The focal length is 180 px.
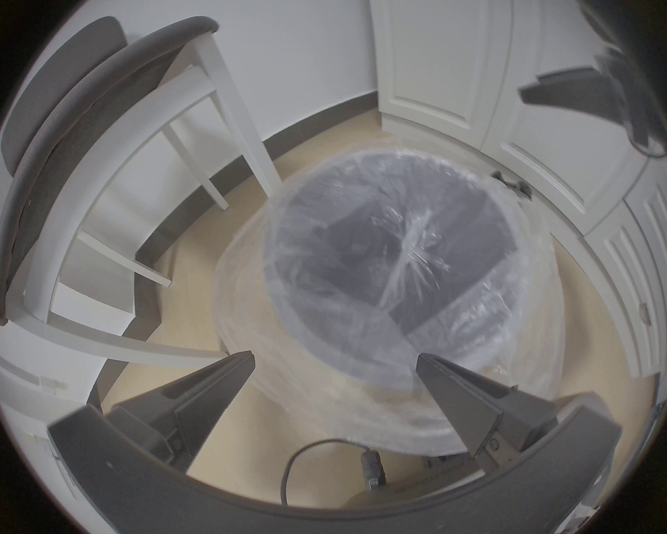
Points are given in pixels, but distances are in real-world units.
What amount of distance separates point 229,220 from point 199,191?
17.6 centimetres

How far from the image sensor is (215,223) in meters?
0.54

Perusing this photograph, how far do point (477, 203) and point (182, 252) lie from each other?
774mm

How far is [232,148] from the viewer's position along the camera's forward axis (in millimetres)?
509

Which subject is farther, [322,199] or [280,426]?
[280,426]

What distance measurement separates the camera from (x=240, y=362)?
0.258ft

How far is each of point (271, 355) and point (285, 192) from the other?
318 mm

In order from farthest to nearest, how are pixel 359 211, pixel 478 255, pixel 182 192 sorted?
pixel 182 192 → pixel 359 211 → pixel 478 255

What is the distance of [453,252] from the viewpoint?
18.3 centimetres

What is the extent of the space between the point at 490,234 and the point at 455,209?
0.166ft

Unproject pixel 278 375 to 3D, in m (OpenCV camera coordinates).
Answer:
(-0.109, 0.217, 0.317)

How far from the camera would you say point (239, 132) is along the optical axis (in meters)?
0.17

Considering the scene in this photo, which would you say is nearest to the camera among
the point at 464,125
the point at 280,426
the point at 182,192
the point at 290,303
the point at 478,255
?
the point at 290,303

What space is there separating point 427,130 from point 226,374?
0.74 metres

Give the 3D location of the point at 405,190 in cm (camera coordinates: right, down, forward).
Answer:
(8.7, -9.3, 19.7)

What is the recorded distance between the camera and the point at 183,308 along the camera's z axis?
42.3 centimetres

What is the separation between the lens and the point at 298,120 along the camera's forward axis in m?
0.58

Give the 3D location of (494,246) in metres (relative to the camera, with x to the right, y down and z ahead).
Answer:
(0.152, -0.020, 0.133)

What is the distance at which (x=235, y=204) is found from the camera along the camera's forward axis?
0.56 meters

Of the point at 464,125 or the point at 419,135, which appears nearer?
the point at 464,125

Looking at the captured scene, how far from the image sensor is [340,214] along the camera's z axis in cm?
19.0

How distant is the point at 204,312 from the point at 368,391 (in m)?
0.43
